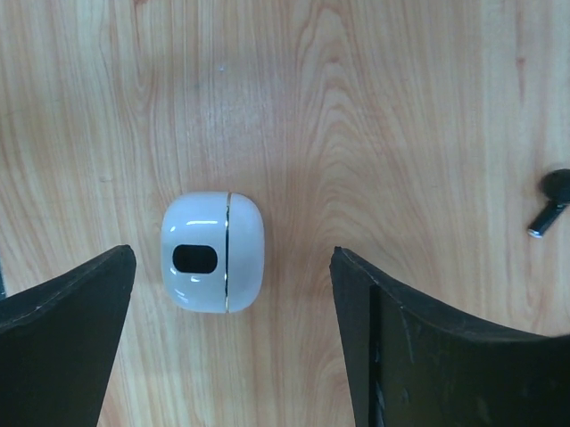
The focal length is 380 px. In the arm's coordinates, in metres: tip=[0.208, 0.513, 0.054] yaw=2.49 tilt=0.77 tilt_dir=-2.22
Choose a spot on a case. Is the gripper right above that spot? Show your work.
Case: pixel (212, 251)
Spot straight below the gripper: (229, 251)
Error right in the picture ≈ -0.006 m
Error up in the picture ≈ 0.000 m
Picture right, in the arm's axes = (cos(yaw), sin(yaw)) = (cos(2.49), sin(2.49)) = (-0.795, 0.606)
Picture up, in the arm's axes = (-sin(yaw), cos(yaw)) = (-0.606, -0.795)
Move = error right × picture right + error up × picture up = -0.006 × (-0.795, 0.606) + 0.000 × (-0.606, -0.795) = (0.005, -0.004) m
Target = tip + move = (0.208, 0.513) + (0.005, -0.004) = (0.213, 0.509) m
Distance to move = √(0.005² + (-0.004)²) = 0.006 m
Lined up (within 0.02 m)? 0.006 < 0.02, so yes
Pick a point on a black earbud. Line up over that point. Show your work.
Black earbud: pixel (556, 200)
Spot straight below the gripper: (229, 251)
Error right in the picture ≈ 0.144 m
Error up in the picture ≈ 0.021 m
Picture right, in the arm's axes = (cos(yaw), sin(yaw)) = (cos(2.49), sin(2.49)) = (-0.795, 0.606)
Picture up, in the arm's axes = (-sin(yaw), cos(yaw)) = (-0.606, -0.795)
Move = error right × picture right + error up × picture up = 0.144 × (-0.795, 0.606) + 0.021 × (-0.606, -0.795) = (-0.127, 0.071) m
Target = tip + move = (0.208, 0.513) + (-0.127, 0.071) = (0.081, 0.584) m
Distance to move = √((-0.127)² + 0.071²) = 0.145 m
Lined up to begin with (within 0.02 m)? 0.145 ≥ 0.02, so no
